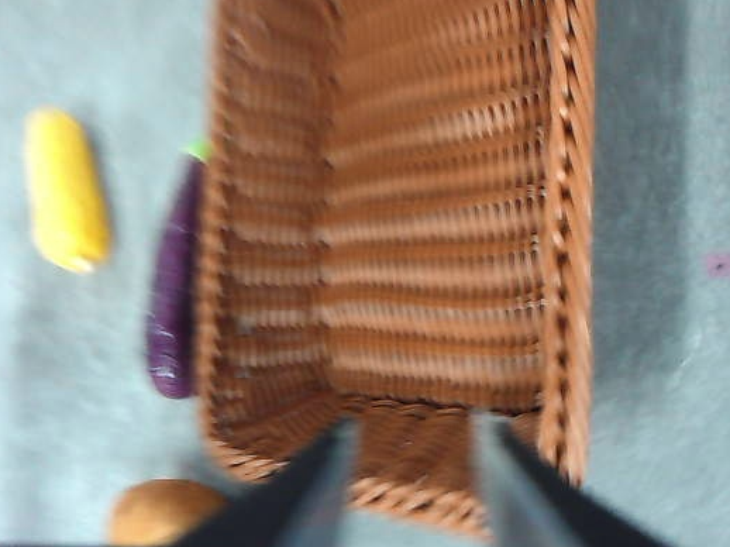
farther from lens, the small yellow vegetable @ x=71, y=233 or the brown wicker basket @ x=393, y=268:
small yellow vegetable
